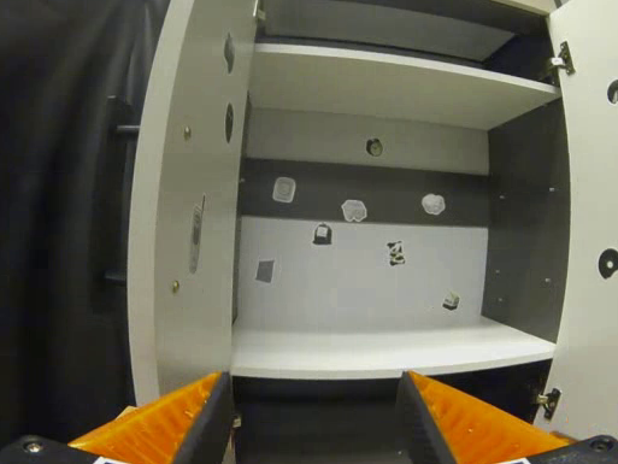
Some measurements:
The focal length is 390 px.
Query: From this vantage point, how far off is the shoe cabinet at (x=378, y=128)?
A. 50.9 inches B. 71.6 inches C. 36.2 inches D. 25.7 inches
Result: D. 25.7 inches
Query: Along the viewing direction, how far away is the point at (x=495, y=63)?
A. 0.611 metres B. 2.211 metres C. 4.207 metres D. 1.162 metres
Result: A. 0.611 metres
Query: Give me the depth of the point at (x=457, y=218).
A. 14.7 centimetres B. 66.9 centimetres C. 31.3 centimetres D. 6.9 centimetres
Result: B. 66.9 centimetres
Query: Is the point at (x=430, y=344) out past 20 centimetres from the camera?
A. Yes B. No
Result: A. Yes
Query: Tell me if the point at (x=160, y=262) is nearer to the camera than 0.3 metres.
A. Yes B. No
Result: A. Yes
